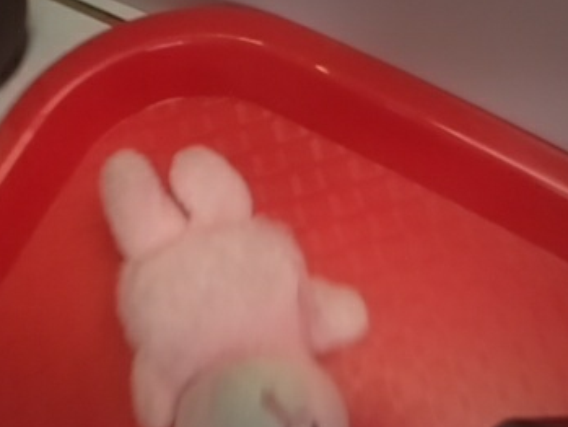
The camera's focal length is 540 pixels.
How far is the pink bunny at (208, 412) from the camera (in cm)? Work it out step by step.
Actual span ≈ 4.2 cm
Edges: (138, 422), (338, 394)
Span in the image = √((338 − 138)² + (422 − 394)²) = 202 px
Depth = focal length × actual span / span in the image = 540 × 4.2 / 202 = 11.2 cm
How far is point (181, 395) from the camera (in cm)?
10.6
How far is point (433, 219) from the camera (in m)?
0.140
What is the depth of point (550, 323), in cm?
13.2
